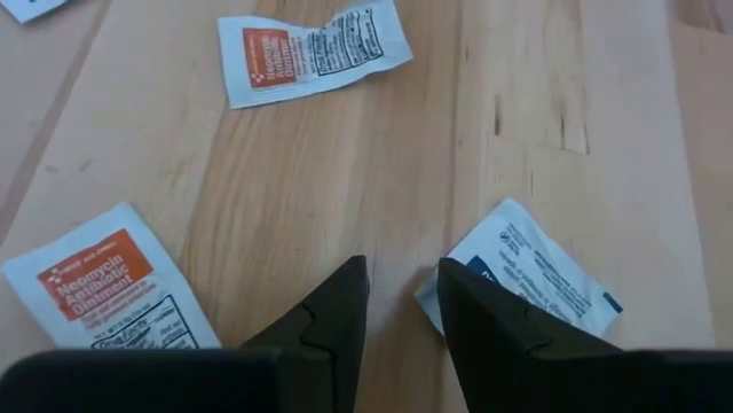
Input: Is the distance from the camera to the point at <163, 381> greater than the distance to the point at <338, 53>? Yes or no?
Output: No
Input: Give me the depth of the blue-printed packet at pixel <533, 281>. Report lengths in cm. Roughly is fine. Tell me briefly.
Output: 11 cm.
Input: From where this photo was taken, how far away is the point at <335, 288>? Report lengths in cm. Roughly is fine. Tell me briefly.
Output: Roughly 8 cm.
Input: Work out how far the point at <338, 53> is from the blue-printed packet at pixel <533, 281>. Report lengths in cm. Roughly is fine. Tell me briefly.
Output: roughly 9 cm
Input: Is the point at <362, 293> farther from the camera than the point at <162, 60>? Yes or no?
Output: No
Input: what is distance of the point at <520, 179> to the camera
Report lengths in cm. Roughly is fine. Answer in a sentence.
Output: The camera is 12 cm from the point at <520, 179>.
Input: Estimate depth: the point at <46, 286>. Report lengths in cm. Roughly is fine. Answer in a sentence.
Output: It's 9 cm away.
